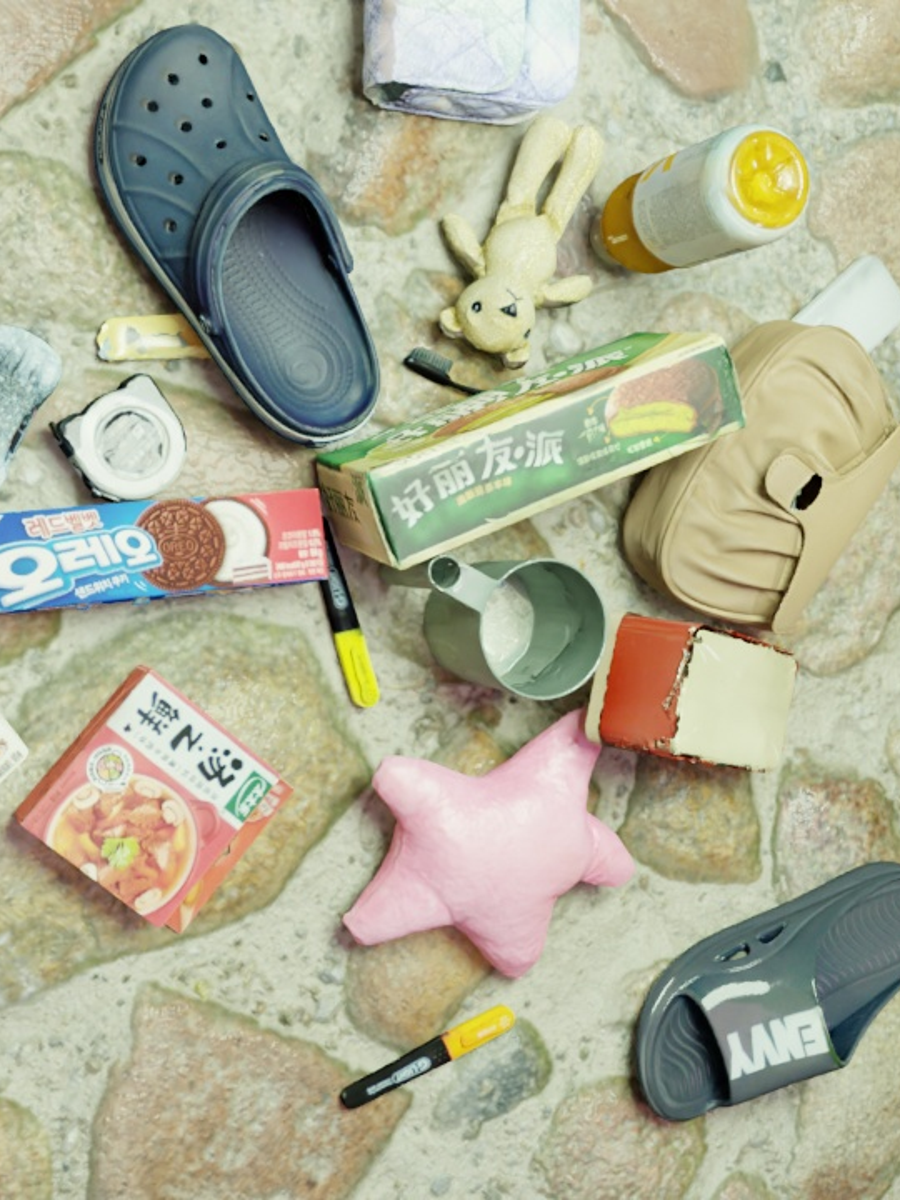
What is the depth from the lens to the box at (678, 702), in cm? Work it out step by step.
Opposite edges: (594, 676), (790, 713)
Physical span across the line of sight ≈ 12.7 cm
Apparent span = √((790 - 594)² + (713 - 676)²) = 199 px
Focal length ≈ 1530 px
Depth = focal length × physical span / apparent span = 1530 × 12.7 / 199 = 97.6 cm
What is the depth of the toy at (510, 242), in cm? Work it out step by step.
Opposite edges: (539, 117), (520, 369)
Physical span across the line of sight ≈ 15.8 cm
Apparent span = √((539 - 520)² + (369 - 117)²) = 253 px
Depth = focal length × physical span / apparent span = 1530 × 15.8 / 253 = 95.5 cm
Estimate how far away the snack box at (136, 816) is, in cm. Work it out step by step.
Opposite edges: (74, 740), (236, 863)
Physical span across the line of sight ≈ 11.9 cm
Apparent span = √((236 - 74)² + (863 - 740)²) = 203 px
Depth = focal length × physical span / apparent span = 1530 × 11.9 / 203 = 89.7 cm
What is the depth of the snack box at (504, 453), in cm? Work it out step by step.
Opposite edges: (330, 521), (733, 364)
Physical span across the line of sight ≈ 26.1 cm
Apparent span = √((733 - 330)² + (521 - 364)²) = 433 px
Depth = focal length × physical span / apparent span = 1530 × 26.1 / 433 = 92.2 cm
